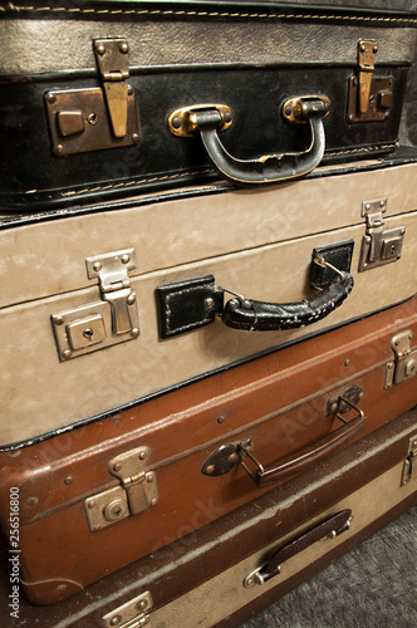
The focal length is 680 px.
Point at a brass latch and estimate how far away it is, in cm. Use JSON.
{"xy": [97, 106], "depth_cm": 40.1}
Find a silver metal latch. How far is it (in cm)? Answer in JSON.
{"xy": [101, 312], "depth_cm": 43.2}
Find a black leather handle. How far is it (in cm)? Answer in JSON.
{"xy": [287, 310], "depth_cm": 47.9}
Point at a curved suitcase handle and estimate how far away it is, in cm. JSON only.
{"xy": [265, 162], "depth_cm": 45.4}
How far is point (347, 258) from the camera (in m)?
0.543
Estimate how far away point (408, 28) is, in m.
0.513
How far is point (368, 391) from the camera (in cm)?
58.4
